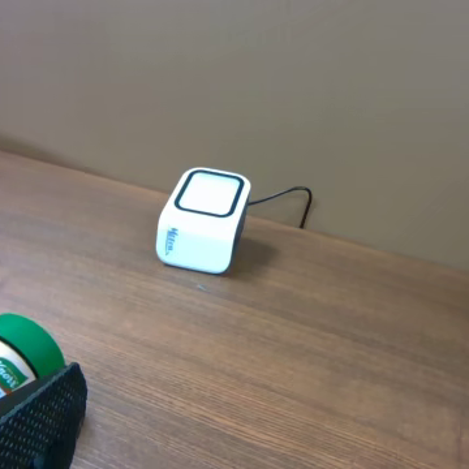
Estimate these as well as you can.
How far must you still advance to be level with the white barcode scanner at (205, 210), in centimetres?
About 39.0 cm.
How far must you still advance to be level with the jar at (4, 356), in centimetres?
About 12.8 cm.
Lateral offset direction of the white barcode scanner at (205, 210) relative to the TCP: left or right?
From what I can see, left.
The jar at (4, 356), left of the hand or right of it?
Should be left.
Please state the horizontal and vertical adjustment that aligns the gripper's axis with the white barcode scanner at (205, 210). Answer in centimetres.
You'd move 10.1 cm to the left and 11.0 cm down.
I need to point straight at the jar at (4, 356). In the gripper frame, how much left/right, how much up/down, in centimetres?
Aligning the claw with the jar at (4, 356) in the gripper's frame takes 17.4 cm to the left and 10.3 cm down.
